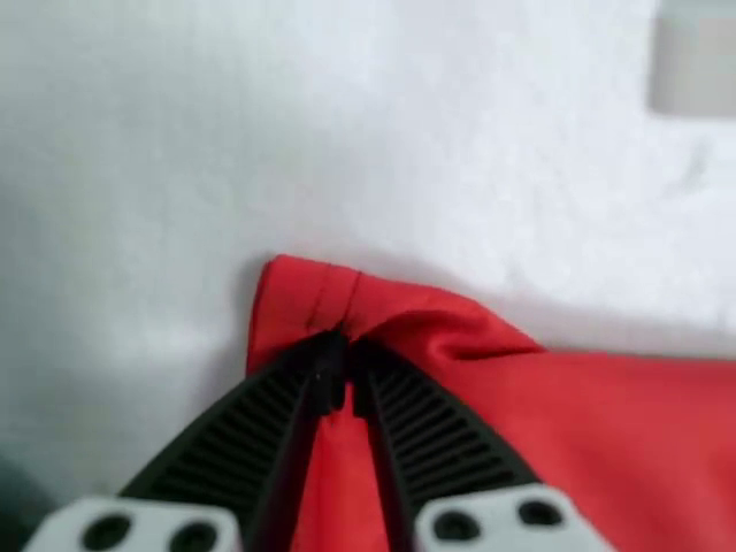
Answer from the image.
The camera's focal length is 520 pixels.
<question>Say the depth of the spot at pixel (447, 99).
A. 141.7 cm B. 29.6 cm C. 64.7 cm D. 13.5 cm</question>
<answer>D</answer>
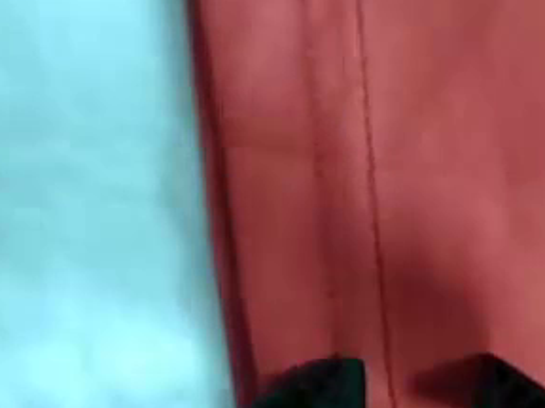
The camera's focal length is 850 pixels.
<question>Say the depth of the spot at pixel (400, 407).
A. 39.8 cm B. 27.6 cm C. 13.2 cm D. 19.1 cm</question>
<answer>C</answer>
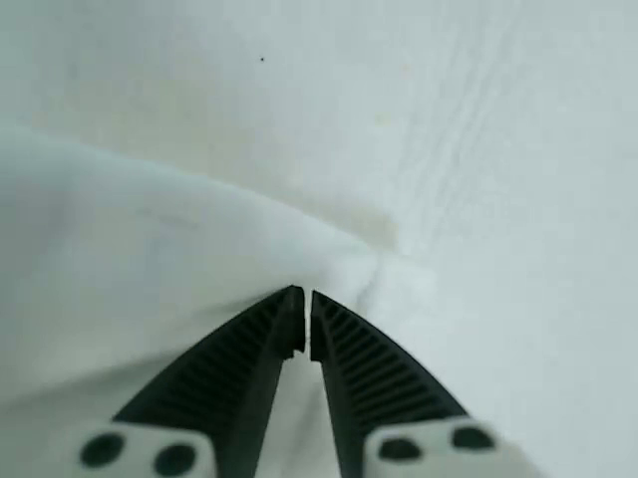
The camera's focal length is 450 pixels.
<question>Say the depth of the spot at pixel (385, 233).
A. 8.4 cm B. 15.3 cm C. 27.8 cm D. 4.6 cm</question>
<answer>B</answer>
